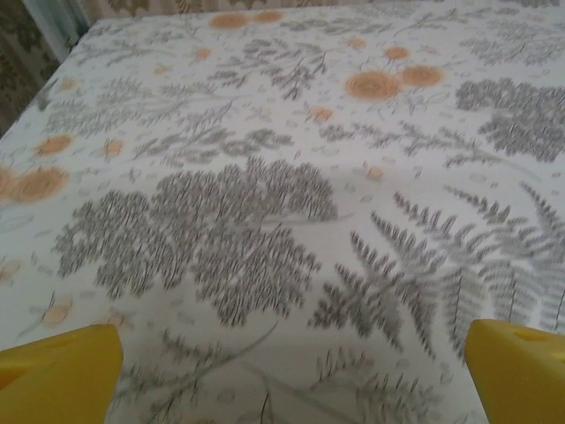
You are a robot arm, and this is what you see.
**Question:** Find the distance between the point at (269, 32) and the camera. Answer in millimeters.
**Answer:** Around 332 millimeters.

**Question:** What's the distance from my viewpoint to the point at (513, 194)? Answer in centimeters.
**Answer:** Around 19 centimeters.

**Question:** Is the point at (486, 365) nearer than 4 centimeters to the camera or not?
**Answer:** No.

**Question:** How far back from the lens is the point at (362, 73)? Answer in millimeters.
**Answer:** Around 275 millimeters.

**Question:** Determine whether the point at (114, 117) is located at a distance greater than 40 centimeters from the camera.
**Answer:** No.

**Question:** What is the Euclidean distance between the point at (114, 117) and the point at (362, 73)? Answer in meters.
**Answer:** Around 0.20 meters.

